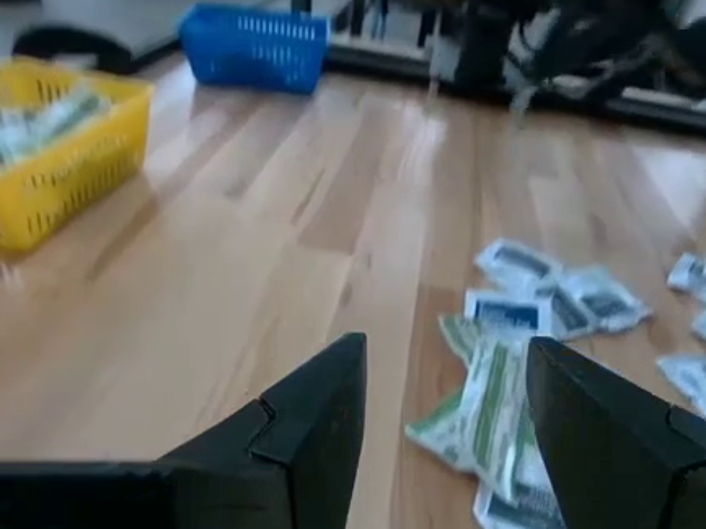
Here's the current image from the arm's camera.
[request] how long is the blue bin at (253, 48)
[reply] around 14.2 centimetres
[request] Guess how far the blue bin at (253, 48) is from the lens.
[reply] around 54.5 centimetres
